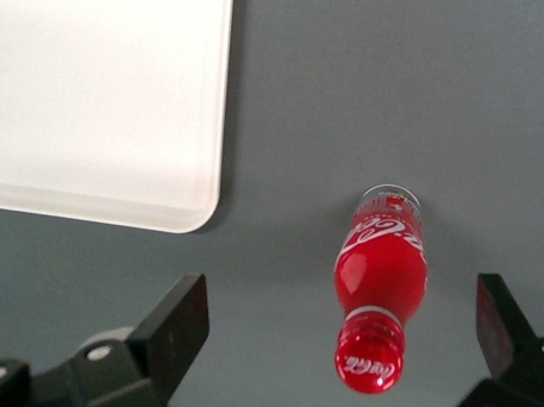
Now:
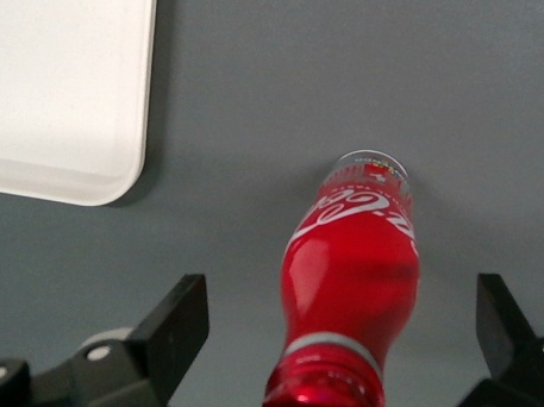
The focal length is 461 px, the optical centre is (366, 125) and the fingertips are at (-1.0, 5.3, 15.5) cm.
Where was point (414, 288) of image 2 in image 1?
[423, 285]
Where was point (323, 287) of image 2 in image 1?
[364, 282]
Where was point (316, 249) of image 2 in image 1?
[357, 260]
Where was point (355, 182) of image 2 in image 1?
[380, 212]
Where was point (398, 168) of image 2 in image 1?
[411, 198]
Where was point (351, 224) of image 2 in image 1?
[380, 242]
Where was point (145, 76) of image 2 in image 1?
[220, 135]
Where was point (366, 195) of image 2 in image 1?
[388, 222]
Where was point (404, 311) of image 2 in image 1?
[416, 299]
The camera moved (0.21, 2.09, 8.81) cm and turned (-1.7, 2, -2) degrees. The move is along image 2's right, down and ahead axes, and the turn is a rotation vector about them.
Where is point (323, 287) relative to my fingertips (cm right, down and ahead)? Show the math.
Same point in image 1: (364, 282)
Lens distortion: small
With the camera's turn undone = (364, 282) rotated by (1.7, -2, 2) degrees = (343, 267)
Disparity in x = 343 − 323 = 20 px
Pixels from centre = 343 − 366 = -23 px
Depth = (focal length × move right − pixels from centre × move ahead) / disparity = (461 × 0.21 − (-23) × 8.81) / 20 = (96.81 − (-202.63)) / 20 = 299.44 / 20 = 15.0 cm
Right of the camera = (x − centre x) × depth / focal length = (323 − 366) × 15.0 / 461 = -1.4 cm
Down from the camera = (y − centre y) × depth / focal length = (287 − 125) × 15.0 / 461 = 5.3 cm
Offset = (right, down, depth) − fingertips = (-1.4, 5.3, 15.0) − (-1.0, 5.3, 15.5) = (-0.4, 0.0, -0.5) cm
Between the fingers? yes
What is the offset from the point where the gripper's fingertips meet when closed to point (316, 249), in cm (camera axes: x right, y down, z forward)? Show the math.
Same point in image 1: (357, 260)
Lens distortion: small
With the camera's turn undone = (357, 260) rotated by (1.7, -2, 2) degrees = (337, 245)
Disparity in x = 337 − 316 = 21 px
Pixels from centre = 337 − 366 = -29 px
Depth = (focal length × move right − pixels from centre × move ahead) / disparity = (461 × 0.21 − (-29) × 8.81) / 21 = (96.81 − (-255.49)) / 21 = 352.3 / 21 = 16.8 cm
Right of the camera = (x − centre x) × depth / focal length = (316 − 366) × 16.8 / 461 = -1.8 cm
Down from the camera = (y − centre y) × depth / focal length = (249 − 125) × 16.8 / 461 = 4.5 cm
Offset = (right, down, depth) − fingertips = (-1.8, 4.5, 16.8) − (-1.0, 5.3, 15.5) = (-0.8, -0.8, 1.3) cm
Between the fingers? maybe
